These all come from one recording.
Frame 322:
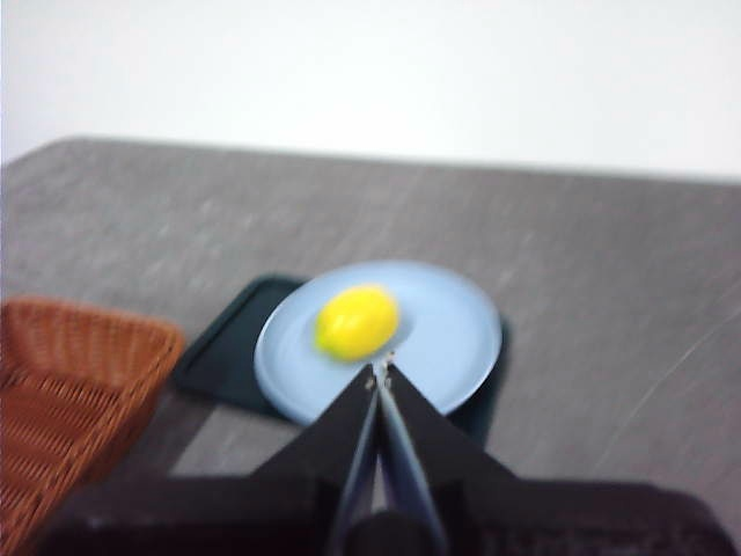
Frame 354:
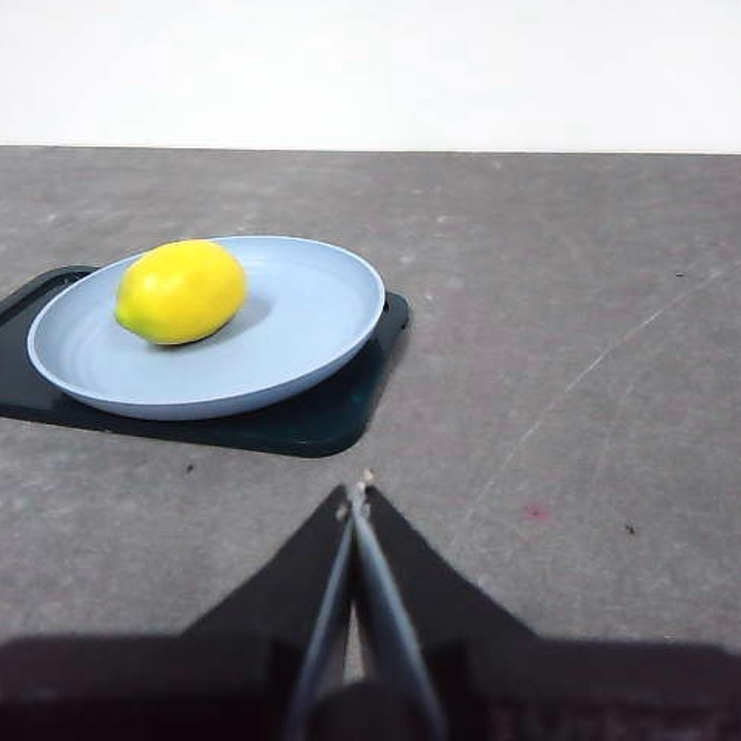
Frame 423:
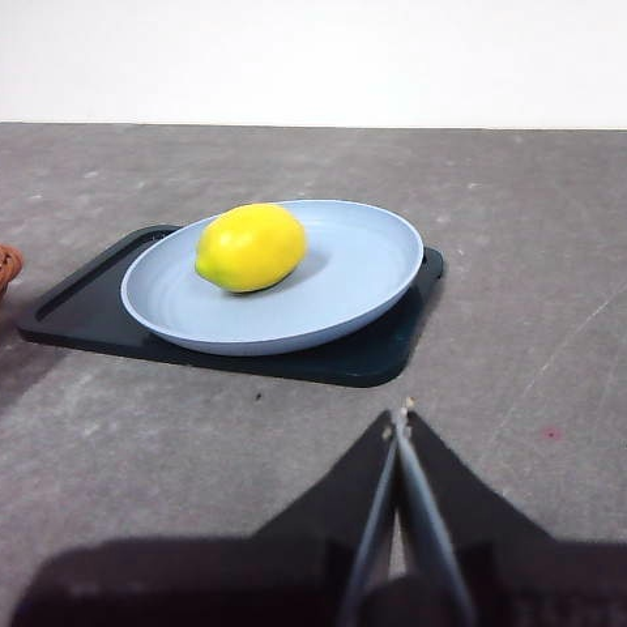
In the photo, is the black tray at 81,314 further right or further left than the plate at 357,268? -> Left
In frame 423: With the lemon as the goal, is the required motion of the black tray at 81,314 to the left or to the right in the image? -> Right
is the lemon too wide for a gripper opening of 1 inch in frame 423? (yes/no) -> Yes
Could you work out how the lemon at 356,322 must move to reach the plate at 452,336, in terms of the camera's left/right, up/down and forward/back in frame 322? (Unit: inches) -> Right: 3.2 inches, down: 0.6 inches, forward: 1.6 inches
